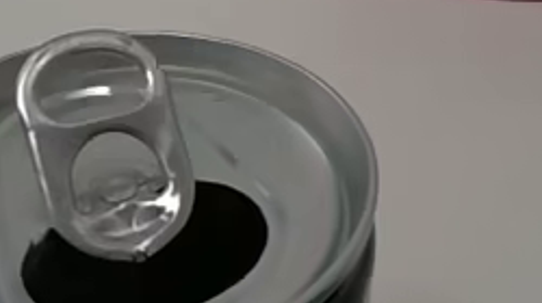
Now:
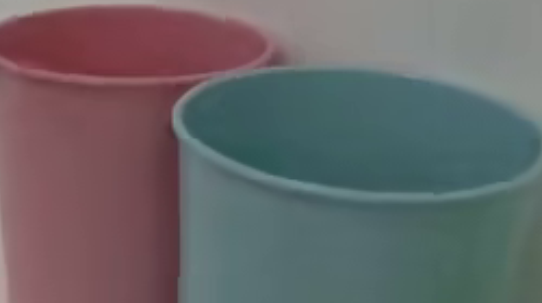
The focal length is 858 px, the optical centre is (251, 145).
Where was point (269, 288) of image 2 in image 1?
out of view
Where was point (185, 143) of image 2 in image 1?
out of view
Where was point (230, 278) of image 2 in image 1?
out of view
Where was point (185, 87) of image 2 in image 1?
out of view
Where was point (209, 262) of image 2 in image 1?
out of view
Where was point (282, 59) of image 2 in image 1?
out of view
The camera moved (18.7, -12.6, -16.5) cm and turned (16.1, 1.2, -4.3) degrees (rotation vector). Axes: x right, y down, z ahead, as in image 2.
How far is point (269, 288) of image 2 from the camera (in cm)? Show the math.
Same point in image 1: out of view, so can't triangulate
Depth by eye ~ 32.9 cm
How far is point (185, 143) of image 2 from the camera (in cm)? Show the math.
Same point in image 1: out of view, so can't triangulate
Depth by eye ~ 34.2 cm
